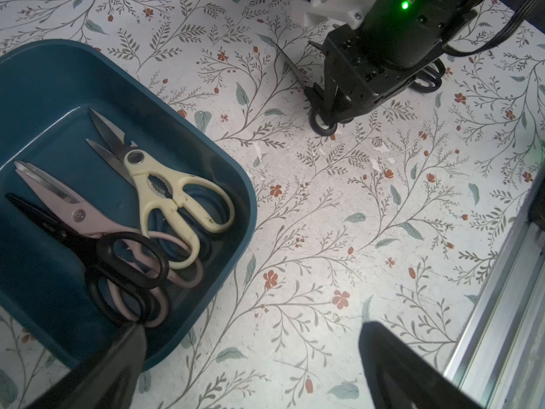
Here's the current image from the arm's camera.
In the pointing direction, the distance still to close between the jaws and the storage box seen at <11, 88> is 15 cm.
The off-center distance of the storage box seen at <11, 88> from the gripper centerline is 20 cm to the left.
